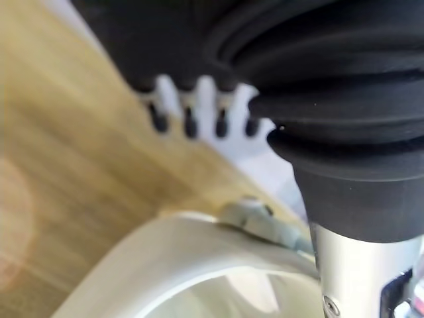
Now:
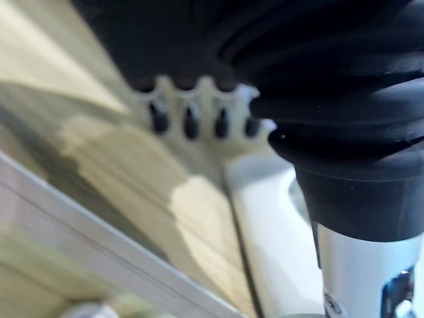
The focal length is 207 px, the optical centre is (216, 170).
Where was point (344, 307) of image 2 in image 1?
moved
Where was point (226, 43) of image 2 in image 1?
on the gripper
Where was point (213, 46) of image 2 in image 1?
on the gripper
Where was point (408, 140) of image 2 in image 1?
on the gripper
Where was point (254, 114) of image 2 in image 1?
on the gripper
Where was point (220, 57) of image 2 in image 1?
on the gripper
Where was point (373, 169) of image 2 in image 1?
on the gripper
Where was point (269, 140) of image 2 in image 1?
on the gripper
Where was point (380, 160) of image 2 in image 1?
on the gripper
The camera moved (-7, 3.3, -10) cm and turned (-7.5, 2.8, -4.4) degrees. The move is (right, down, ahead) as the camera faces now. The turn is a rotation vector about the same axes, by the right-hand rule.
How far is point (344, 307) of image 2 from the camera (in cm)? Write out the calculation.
In image 1: it moved, so can't triangulate
Depth: about 11.3 cm
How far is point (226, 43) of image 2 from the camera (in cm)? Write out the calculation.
In image 1: it moves with the camera, so can't triangulate
Depth: about 7.1 cm
